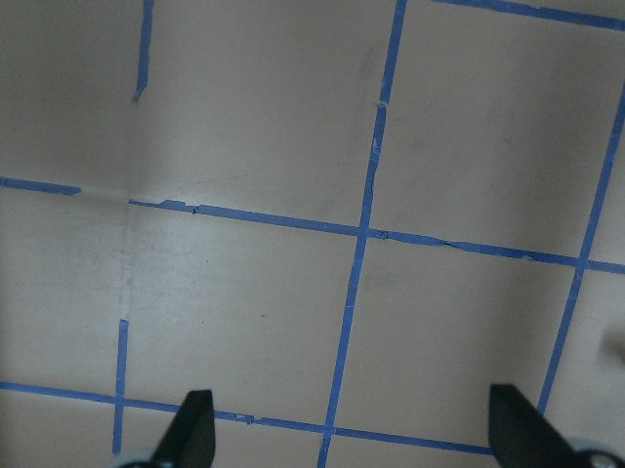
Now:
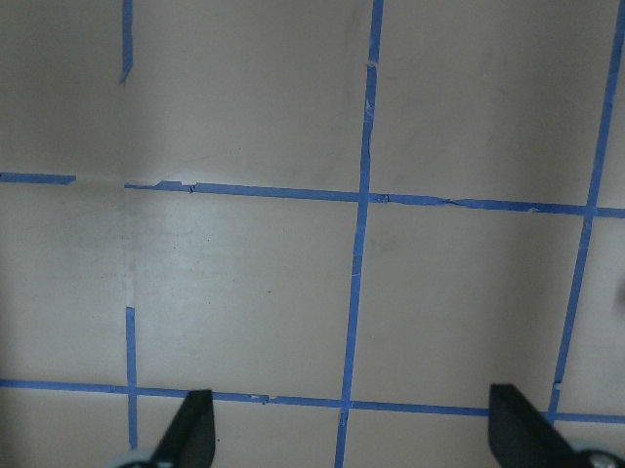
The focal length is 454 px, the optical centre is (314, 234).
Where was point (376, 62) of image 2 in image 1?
[386, 103]
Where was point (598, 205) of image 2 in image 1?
[590, 258]
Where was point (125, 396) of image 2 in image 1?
[112, 406]
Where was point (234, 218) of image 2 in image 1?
[235, 242]
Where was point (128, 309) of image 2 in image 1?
[122, 322]
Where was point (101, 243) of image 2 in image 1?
[100, 255]
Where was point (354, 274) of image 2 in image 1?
[348, 305]
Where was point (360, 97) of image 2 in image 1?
[368, 136]
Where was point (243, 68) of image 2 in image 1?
[255, 97]
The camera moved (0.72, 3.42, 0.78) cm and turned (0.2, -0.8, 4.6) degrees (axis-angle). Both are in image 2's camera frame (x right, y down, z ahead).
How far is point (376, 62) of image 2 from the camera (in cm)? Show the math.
In image 1: (386, 103)
Lens distortion: small
Without the rotation = (386, 103) rotated by (-0.2, 0.8, -4.6) degrees = (382, 99)
Disparity in y = 99 - 62 = 37 px
Pixels from centre = 99 - 234 = -135 px
Depth = (focal length * move down - pixels from centre * move ahead) / disparity = (454 * 3.42 - (-135) * 0.78) / 37 = (1552.68 - (-105.3)) / 37 = 1657.98 / 37 = 44.8 cm
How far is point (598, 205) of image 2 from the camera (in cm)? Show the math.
In image 1: (590, 258)
Lens distortion: small
Without the rotation = (590, 258) rotated by (-0.2, 0.8, -4.6) degrees = (600, 237)
Disparity in y = 237 - 205 = 32 px
Pixels from centre = 237 - 234 = 3 px
Depth = (focal length * move down - pixels from centre * move ahead) / disparity = (454 * 3.42 - 3 * 0.78) / 32 = (1552.68 - 2.34) / 32 = 1550.34 / 32 = 48.4 cm
